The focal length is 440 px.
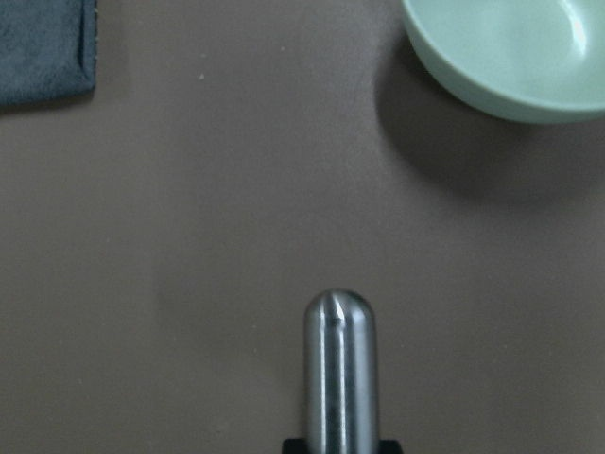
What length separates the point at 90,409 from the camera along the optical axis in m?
0.21

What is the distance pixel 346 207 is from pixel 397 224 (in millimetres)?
26

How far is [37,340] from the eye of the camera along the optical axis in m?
0.22

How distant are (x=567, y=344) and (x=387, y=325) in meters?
0.08

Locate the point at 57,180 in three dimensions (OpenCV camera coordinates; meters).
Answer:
(-0.133, -0.025, 0.236)

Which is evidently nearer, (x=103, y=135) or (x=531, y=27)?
(x=531, y=27)

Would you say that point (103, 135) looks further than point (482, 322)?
Yes

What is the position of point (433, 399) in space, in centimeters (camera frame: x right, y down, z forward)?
(5.9, 7.9, 19.8)

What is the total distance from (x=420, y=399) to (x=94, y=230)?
0.598 feet

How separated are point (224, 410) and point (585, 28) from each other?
25.2 cm

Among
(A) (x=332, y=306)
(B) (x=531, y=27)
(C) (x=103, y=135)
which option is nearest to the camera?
(A) (x=332, y=306)

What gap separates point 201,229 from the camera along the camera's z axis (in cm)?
22.3

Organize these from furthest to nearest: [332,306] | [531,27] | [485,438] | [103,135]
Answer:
[103,135] > [531,27] > [485,438] > [332,306]

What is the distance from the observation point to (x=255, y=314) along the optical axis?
0.21m

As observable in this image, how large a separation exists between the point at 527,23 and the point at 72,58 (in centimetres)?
23.5

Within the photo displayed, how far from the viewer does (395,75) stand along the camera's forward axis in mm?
227

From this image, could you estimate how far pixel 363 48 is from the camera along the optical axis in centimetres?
23.1

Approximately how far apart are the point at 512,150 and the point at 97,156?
0.21 metres

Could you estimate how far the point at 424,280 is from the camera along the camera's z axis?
0.682ft

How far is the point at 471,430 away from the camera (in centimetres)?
19.4

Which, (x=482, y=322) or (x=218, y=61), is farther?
(x=218, y=61)

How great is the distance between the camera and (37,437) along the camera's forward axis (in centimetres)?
21.4

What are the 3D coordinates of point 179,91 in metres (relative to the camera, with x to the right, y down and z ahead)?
(-0.068, -0.073, 0.238)
